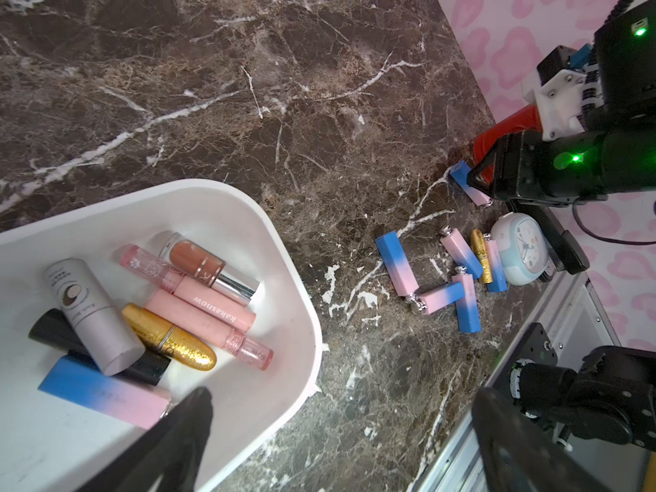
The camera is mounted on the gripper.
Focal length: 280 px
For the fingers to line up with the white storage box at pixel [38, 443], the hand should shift 7.5 inches left.
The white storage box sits 6.8 inches from the camera.
